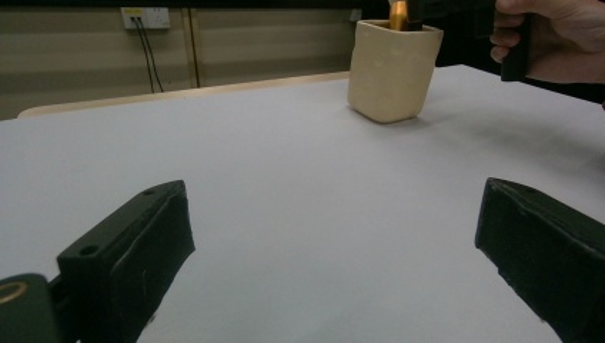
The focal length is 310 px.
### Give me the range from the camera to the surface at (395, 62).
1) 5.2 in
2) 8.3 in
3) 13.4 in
3)

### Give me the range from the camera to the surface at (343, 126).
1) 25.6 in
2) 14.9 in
2)

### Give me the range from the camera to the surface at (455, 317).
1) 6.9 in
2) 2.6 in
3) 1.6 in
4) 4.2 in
1)

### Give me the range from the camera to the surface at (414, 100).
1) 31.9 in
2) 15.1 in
2)

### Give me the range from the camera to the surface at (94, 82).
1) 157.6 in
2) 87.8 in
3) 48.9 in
3)

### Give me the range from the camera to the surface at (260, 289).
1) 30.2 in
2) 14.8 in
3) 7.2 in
3)

